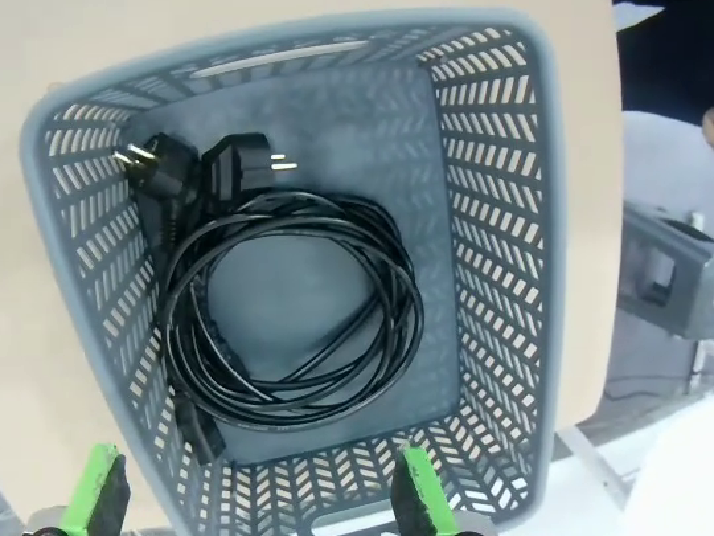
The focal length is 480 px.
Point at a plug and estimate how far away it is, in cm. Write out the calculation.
Position in the image: (239, 167)
Edges: (209, 192), (270, 145)
Span in pixels = √((270 − 209)² + (192 − 145)²) = 77 px
True span ≈ 4.3 cm
Depth = focal length × true span / span in pixels = 480 × 4.3 / 77 = 26.8 cm
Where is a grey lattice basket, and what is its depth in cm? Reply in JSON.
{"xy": [246, 519], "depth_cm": 33.0}
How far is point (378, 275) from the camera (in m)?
0.319
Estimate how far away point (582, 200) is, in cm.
34.1
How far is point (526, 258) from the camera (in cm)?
23.9
